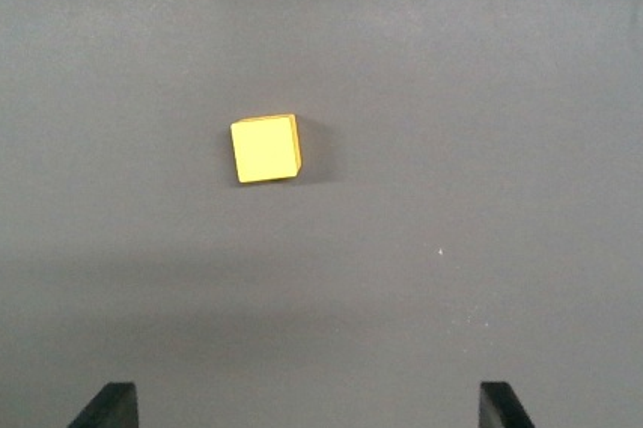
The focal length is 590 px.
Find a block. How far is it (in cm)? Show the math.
Position in the image: (265, 140)
Edge pixels: (262, 116), (270, 180)
Size in the image = √((270 − 262)² + (180 − 116)²) = 64 px
Real size ≈ 5.4 cm
Distance from the camera = focal length × real size / size in the image = 590 × 5.4 / 64 = 49.8 cm
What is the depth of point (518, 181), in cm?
53.8
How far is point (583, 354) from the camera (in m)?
0.569
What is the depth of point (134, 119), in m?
0.529
